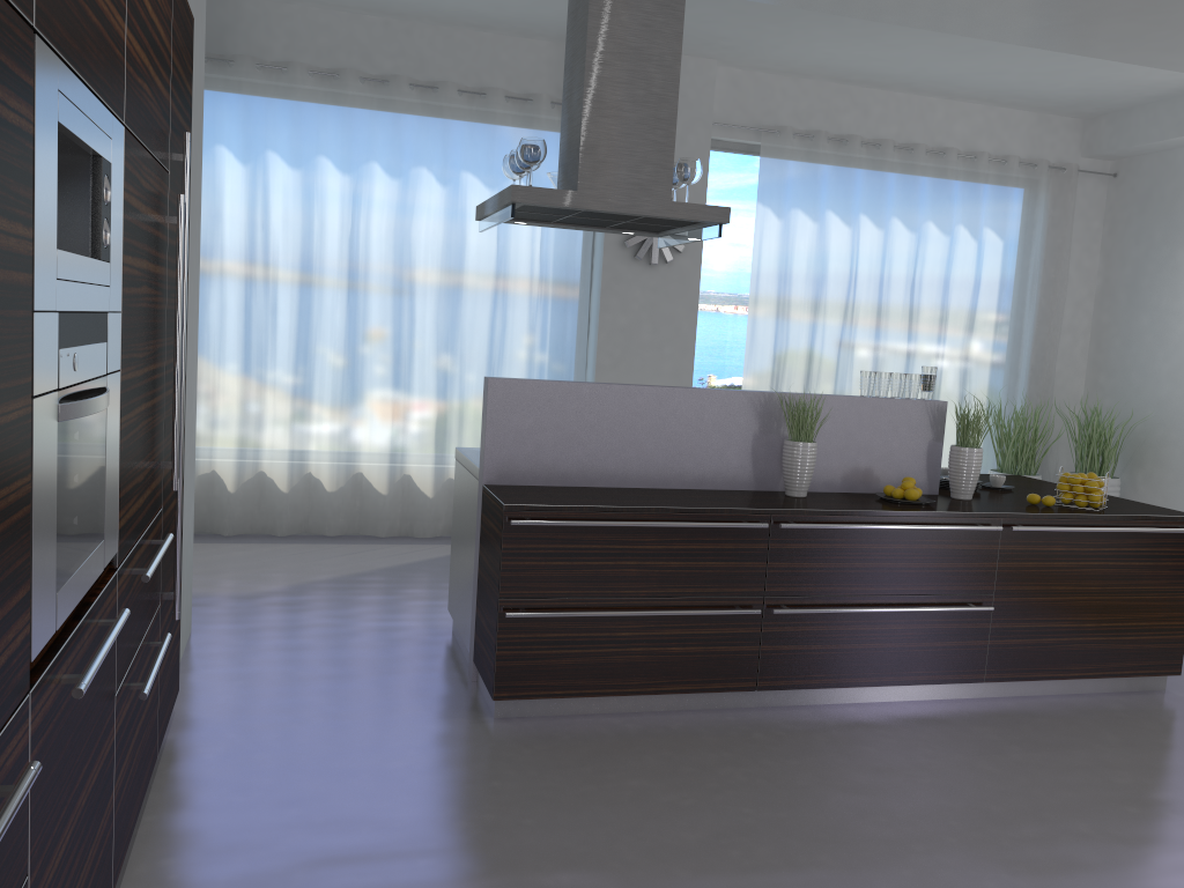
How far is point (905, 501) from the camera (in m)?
4.595
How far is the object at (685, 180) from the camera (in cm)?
465.1
